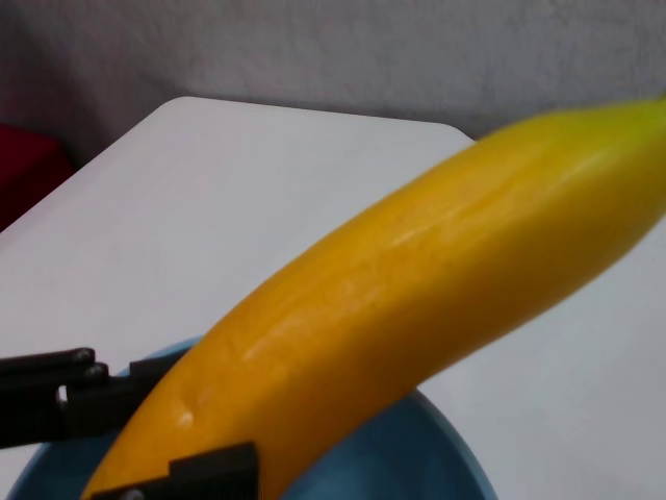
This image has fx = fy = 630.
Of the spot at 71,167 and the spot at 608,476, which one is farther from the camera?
the spot at 71,167
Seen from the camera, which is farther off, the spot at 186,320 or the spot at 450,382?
the spot at 186,320
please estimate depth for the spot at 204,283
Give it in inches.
approx. 20.4 inches
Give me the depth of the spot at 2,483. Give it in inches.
approx. 16.0 inches
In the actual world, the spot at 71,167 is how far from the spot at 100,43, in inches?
approx. 13.3 inches
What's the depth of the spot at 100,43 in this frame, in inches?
approx. 33.5 inches
